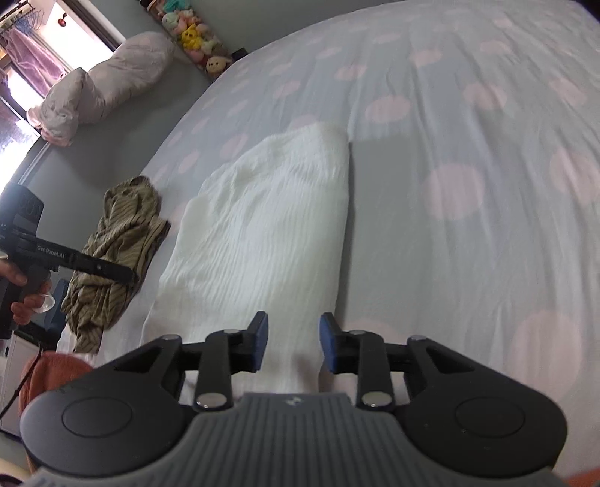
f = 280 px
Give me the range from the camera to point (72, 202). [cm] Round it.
111 centimeters, roughly.
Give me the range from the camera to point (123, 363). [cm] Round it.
6 centimeters, roughly.
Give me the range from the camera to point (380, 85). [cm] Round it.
36 centimeters, roughly.
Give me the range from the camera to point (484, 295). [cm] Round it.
17 centimeters, roughly.
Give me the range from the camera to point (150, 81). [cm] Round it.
131 centimeters, roughly.
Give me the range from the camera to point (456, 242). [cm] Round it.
20 centimeters, roughly.
